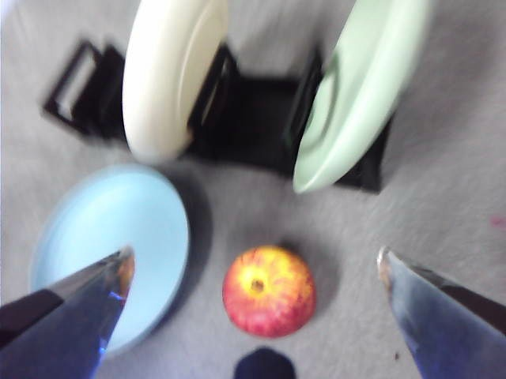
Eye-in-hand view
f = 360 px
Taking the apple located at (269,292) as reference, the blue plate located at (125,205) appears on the left side in the photo.
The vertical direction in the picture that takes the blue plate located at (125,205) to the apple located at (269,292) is down.
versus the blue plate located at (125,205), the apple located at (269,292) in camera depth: closer
